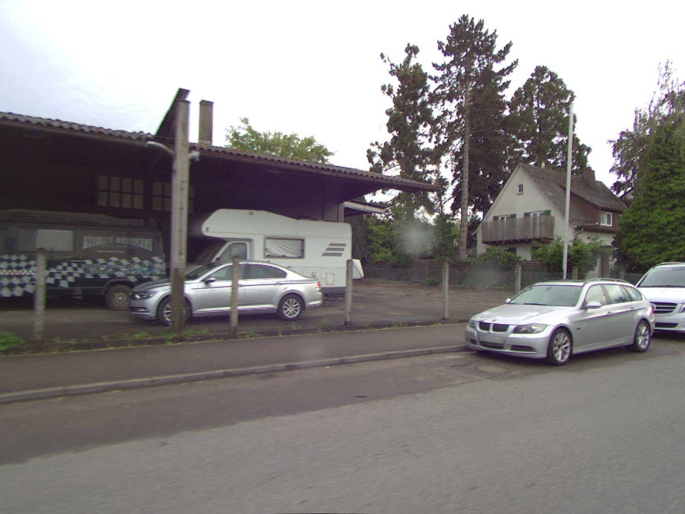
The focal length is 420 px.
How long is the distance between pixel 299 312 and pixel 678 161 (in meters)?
18.9

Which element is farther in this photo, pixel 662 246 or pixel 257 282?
pixel 662 246

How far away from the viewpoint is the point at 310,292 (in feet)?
35.1

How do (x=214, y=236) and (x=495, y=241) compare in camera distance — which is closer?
(x=214, y=236)

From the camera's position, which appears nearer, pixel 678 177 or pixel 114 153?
pixel 114 153

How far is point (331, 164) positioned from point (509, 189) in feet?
86.4

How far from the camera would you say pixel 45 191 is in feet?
39.6

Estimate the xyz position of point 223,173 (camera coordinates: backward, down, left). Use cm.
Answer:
(-1425, -275, 407)

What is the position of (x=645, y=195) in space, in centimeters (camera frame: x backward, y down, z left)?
(-2009, -269, -1392)

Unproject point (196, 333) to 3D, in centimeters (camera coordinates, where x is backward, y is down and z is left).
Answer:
(-810, 143, 285)

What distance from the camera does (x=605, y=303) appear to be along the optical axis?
27.0ft

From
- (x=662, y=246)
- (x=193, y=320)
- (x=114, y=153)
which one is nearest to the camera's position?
(x=193, y=320)

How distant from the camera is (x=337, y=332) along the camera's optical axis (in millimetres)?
9306

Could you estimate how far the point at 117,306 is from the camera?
1084 cm

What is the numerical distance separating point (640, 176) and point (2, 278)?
24590mm

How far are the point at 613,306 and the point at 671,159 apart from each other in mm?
15624

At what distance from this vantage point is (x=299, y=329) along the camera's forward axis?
934 cm

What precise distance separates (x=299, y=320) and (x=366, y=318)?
5.75 feet

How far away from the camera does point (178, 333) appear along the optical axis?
7875mm

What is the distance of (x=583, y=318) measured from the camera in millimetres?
7847

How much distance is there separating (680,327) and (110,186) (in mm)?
16031

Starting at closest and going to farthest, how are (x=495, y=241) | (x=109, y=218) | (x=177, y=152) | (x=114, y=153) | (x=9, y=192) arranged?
(x=177, y=152), (x=109, y=218), (x=9, y=192), (x=114, y=153), (x=495, y=241)

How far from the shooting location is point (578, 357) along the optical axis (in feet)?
25.2
